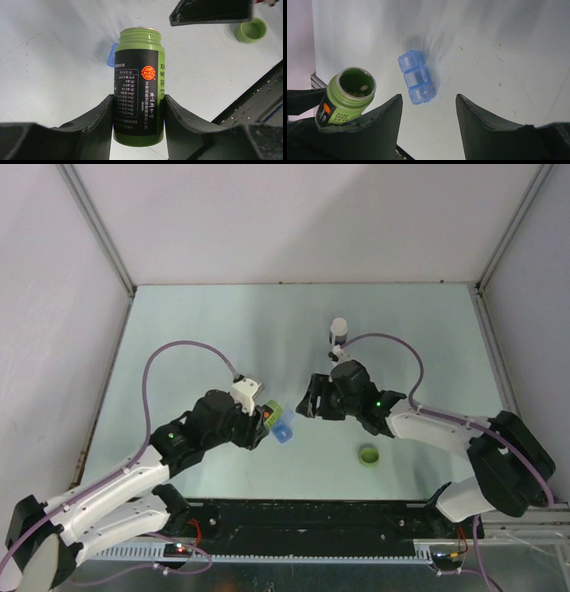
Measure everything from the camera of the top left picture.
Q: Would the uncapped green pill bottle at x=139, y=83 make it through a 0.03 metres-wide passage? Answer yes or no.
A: No
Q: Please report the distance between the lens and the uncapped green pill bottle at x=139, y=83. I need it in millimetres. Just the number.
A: 119
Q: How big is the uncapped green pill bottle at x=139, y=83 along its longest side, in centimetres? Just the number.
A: 10.1
